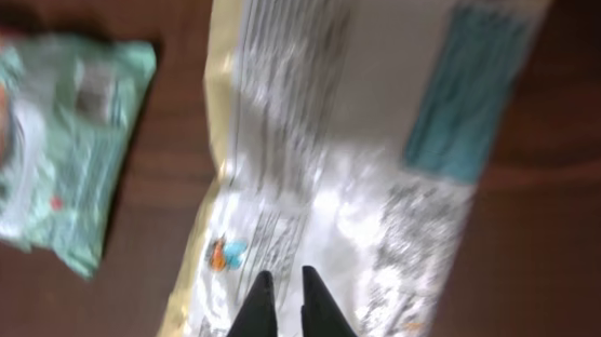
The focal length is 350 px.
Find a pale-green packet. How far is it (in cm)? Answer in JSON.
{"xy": [76, 80], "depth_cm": 16.2}
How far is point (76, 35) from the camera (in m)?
0.186
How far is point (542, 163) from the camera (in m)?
0.163
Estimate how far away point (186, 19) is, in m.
0.176
